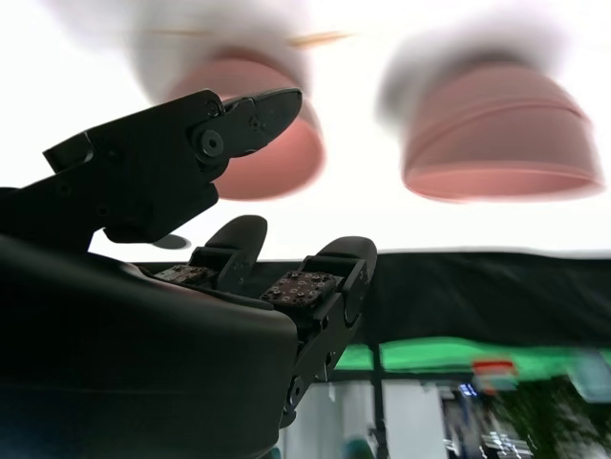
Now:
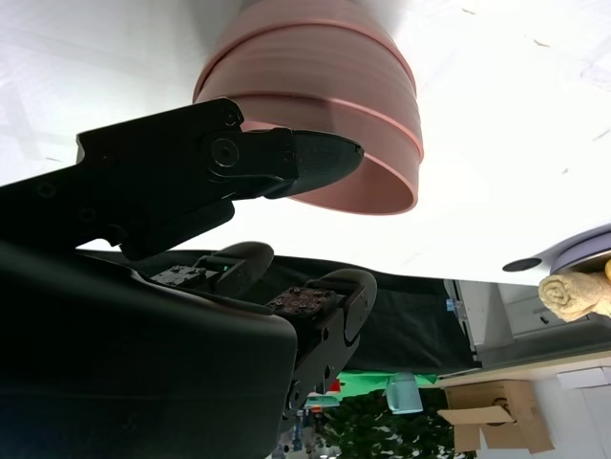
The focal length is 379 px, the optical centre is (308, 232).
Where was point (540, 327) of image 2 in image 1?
out of view
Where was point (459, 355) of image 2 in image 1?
out of view
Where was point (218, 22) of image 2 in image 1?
[391, 92]
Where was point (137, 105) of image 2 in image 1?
[329, 159]
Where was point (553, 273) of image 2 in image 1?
out of view
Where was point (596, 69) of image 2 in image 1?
out of view
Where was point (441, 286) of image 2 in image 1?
out of view
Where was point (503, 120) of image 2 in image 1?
out of view
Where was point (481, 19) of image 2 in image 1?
out of view
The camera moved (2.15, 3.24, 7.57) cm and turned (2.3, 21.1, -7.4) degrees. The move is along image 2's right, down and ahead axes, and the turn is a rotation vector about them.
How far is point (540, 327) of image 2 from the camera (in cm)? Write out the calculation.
In image 1: out of view, so can't triangulate
Depth by eye ≈ 162.3 cm
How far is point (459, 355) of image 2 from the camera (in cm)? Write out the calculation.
In image 1: out of view, so can't triangulate
Depth by eye ≈ 99.1 cm
